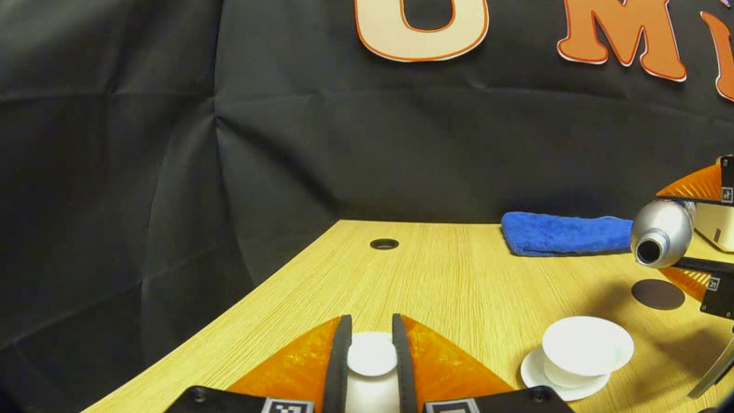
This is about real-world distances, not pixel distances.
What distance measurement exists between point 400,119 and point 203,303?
0.629m

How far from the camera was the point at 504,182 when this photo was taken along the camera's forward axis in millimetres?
612

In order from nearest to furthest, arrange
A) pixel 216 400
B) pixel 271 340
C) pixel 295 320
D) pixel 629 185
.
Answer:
pixel 216 400 → pixel 271 340 → pixel 295 320 → pixel 629 185

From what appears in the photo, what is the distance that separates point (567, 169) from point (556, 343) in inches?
19.81

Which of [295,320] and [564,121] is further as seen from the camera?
[564,121]

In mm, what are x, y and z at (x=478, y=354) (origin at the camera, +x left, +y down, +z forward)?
(-113, 174, 261)

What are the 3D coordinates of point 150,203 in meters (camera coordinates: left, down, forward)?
(0.392, -0.003, 0.445)

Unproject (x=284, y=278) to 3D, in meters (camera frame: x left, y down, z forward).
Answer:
(0.127, 0.128, 0.446)

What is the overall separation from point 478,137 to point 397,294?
0.403 metres

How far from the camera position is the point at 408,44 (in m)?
0.548

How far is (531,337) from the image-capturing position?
27.3 cm

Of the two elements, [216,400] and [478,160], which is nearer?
[216,400]

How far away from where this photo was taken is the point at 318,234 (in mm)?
779

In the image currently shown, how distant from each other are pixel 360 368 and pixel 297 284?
0.349 m

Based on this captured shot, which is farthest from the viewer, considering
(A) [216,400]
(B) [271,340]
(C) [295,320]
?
(C) [295,320]

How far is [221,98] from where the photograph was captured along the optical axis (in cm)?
60.9

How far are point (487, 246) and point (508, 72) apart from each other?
405 mm

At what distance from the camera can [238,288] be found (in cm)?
70.8

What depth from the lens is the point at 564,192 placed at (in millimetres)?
568

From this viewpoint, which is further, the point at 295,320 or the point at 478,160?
the point at 478,160

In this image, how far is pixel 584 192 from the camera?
0.549m

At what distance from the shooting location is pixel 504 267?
18.48 inches

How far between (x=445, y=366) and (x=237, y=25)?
0.799 meters
